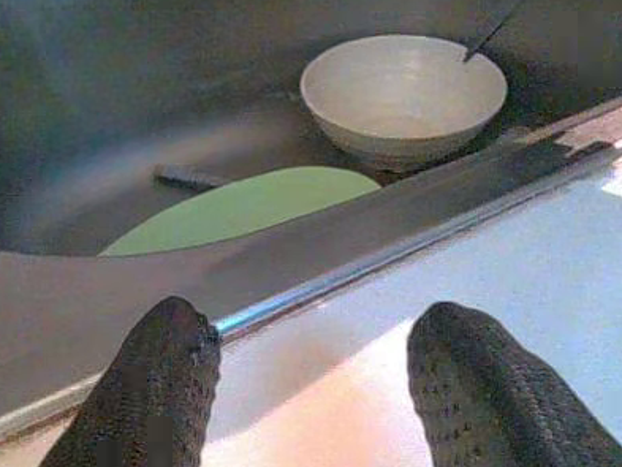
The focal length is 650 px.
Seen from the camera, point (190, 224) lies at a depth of 0.47 m.
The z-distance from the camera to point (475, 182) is 0.20 m.
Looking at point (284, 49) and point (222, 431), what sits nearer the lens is point (222, 431).
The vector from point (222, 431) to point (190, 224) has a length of 0.34 m.
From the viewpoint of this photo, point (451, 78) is 0.56 m away.
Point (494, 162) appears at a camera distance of 0.21 m.
